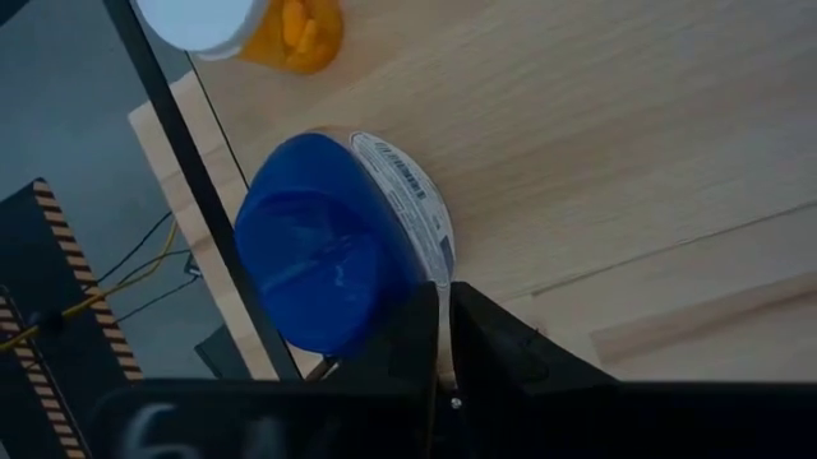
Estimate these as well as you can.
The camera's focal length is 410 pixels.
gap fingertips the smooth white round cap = 0.109 m
